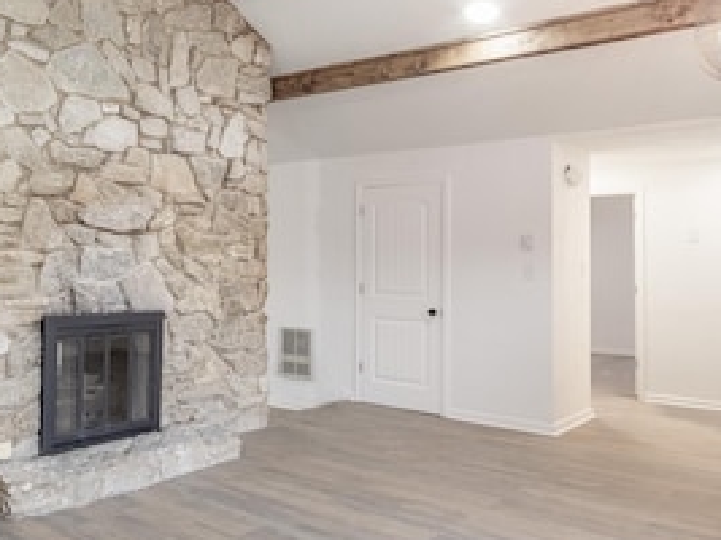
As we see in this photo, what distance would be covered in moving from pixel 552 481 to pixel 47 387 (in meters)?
3.05

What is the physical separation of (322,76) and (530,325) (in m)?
2.52

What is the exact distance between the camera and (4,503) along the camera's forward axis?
358cm

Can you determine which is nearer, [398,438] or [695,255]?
[398,438]

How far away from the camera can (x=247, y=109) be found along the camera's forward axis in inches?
224

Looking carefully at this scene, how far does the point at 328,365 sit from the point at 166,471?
3.07 m

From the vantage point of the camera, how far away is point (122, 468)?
13.7 feet

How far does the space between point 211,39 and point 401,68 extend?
4.44ft

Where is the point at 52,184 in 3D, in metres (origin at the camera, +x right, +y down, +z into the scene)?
(-1.75, -0.48, 4.16)

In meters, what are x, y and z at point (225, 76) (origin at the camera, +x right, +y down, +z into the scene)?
(-0.98, -1.39, 5.47)

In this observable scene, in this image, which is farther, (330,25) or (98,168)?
(330,25)

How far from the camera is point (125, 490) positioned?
13.7 feet

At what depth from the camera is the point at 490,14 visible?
201 inches

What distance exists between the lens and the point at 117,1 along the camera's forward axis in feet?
15.1

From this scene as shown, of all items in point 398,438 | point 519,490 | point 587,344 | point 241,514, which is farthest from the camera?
point 587,344

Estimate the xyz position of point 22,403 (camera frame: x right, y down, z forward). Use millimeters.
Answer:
(-1839, 739, 3989)

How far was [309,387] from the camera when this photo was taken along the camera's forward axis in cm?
737

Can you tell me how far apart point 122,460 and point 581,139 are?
4.27 metres

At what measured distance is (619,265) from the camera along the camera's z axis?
1103 cm

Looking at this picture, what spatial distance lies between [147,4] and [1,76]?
1301 millimetres

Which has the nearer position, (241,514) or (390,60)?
(241,514)

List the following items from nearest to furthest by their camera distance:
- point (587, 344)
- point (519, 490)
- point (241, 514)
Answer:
point (241, 514) < point (519, 490) < point (587, 344)

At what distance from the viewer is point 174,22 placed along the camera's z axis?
5038 millimetres
